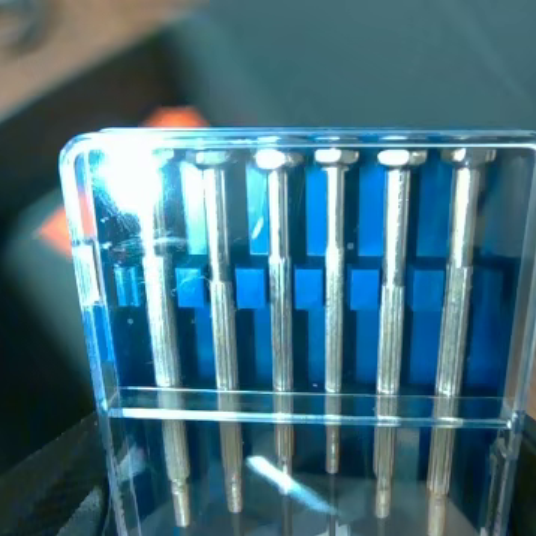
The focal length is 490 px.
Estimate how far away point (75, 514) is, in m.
0.067
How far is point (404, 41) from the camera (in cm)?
30.4
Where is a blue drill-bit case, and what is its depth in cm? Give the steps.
Location: (134, 177)
Endpoints: (86, 333), (535, 333)
Size in pixels = 535 - 86 = 449 px
Physical size: about 7.6 cm
Distance from the camera = focal length * physical size / size in pixels = 490 * 7.6 / 449 = 8.3 cm
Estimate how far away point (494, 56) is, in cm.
30.9
